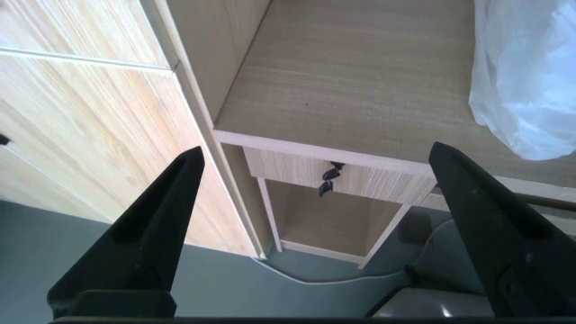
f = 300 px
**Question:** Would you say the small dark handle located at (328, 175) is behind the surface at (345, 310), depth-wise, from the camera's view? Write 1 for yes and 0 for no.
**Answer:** 0

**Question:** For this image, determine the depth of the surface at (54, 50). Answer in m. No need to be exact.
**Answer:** 0.31 m.

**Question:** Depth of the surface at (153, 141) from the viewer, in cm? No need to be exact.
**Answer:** 44 cm.

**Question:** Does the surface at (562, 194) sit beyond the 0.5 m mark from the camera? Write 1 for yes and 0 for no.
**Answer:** 0

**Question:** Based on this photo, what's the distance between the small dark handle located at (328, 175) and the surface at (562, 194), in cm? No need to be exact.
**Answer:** 29 cm.

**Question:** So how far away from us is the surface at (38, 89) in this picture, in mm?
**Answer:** 379 mm.

